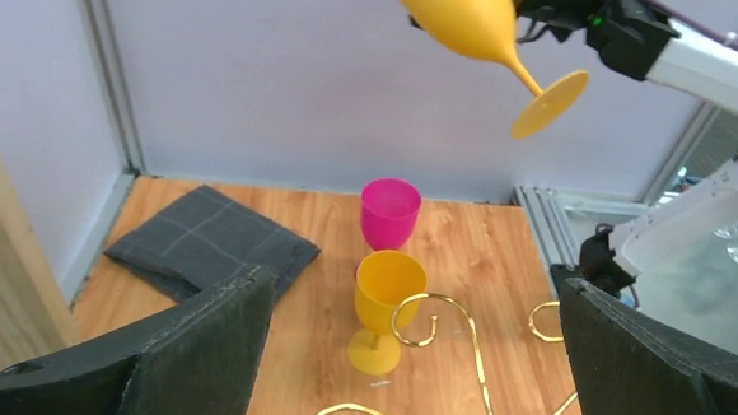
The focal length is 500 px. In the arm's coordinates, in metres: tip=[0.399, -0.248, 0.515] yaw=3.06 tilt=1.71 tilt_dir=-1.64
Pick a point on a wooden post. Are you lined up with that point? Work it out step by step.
Wooden post: at (34, 316)
Where the gripper would land, going straight down: below the image
Gap right in the image: about -0.192 m
Gap up in the image: about 0.062 m
Image right, in the arm's axes = (cos(yaw), sin(yaw)) = (cos(3.06), sin(3.06)) = (-0.997, 0.082)
Image up, in the arm's axes = (-sin(yaw), cos(yaw)) = (-0.082, -0.997)
Move = gap right * image right + gap up * image up = -0.192 * (-0.997, 0.082) + 0.062 * (-0.082, -0.997) = (0.186, -0.078) m
New position = tip + move = (0.399, -0.248) + (0.186, -0.078) = (0.585, -0.326) m
Length of the move = sqrt(0.186^2 + (-0.078)^2) = 0.202 m
Lined up (within 0.02 m)? 0.202 >= 0.02, so no
